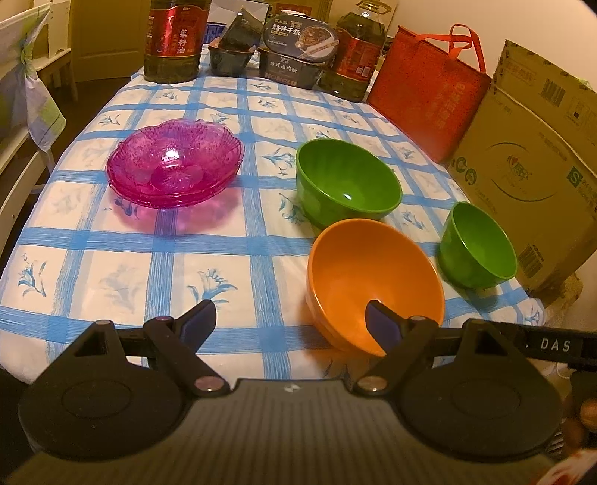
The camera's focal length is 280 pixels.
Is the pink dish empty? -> Yes, the pink dish is empty.
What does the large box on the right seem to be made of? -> It seems to be made of cardboard.
Is the green bowl seen at <346, 186> in excess of 8 inches from the lens? Reply YES or NO. -> YES
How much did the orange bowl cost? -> Can't tell from the photo.
Determine the distance from the blue-checked tablecloth seen at <161, 257> to the orange bowl seen at <373, 276>. Measure in inches. Leave out the unit. -> 9.7
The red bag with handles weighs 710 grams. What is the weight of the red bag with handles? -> The red bag weighs 710 grams.
